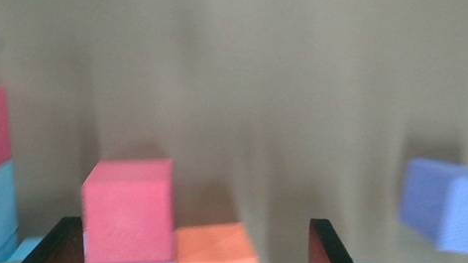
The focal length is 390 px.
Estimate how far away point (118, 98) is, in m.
0.320
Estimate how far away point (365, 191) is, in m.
0.353
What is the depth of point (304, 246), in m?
0.350
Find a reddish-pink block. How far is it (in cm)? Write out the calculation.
Location: (128, 212)
Endpoints: (83, 213), (172, 212)
Span in pixels = √((172 − 83)² + (213 − 212)²) = 89 px
True span ≈ 5.6 cm
Depth = focal length × true span / span in pixels = 390 × 5.6 / 89 = 24.5 cm
